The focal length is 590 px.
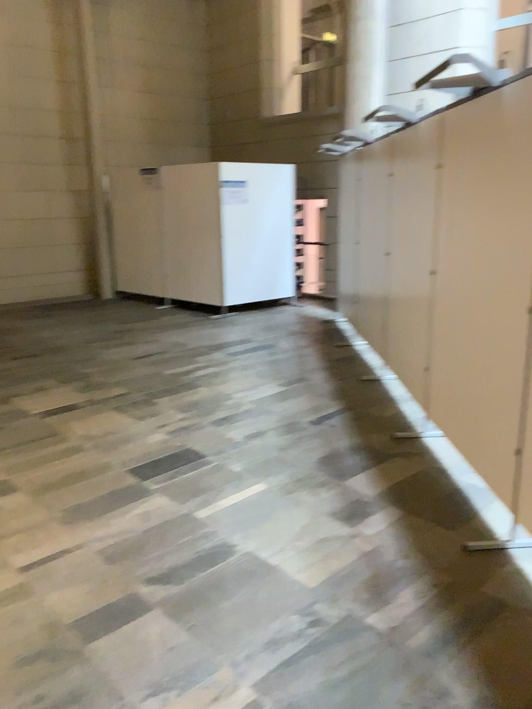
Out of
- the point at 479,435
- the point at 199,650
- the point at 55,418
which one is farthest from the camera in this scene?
the point at 55,418

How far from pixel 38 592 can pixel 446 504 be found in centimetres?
191

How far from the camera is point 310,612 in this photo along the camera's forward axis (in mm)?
2197

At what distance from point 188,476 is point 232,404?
46.2 inches

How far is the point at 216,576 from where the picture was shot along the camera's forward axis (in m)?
2.41

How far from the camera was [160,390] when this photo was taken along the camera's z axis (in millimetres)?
4688

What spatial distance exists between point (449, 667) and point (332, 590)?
525 millimetres

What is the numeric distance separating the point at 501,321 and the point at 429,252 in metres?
1.06

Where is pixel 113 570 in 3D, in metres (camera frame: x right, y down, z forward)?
(-0.64, 0.91, 2.44)

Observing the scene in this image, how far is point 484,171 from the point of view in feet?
8.67

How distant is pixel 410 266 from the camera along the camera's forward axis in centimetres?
386

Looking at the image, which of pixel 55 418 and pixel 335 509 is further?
pixel 55 418

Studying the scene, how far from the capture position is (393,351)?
4.52m

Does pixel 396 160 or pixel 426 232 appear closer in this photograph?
pixel 426 232

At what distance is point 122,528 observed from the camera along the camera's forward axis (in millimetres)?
2754

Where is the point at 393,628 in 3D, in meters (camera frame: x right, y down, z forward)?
(0.45, 0.99, 2.10)

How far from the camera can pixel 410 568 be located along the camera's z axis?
244 cm

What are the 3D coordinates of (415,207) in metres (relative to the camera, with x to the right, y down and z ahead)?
(0.93, -0.91, 3.69)

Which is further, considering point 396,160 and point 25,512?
point 396,160

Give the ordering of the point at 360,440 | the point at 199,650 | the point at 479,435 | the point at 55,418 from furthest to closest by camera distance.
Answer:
the point at 55,418 → the point at 360,440 → the point at 479,435 → the point at 199,650

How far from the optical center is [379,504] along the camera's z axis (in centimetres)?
295

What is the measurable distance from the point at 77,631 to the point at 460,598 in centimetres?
142

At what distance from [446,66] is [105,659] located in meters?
2.51
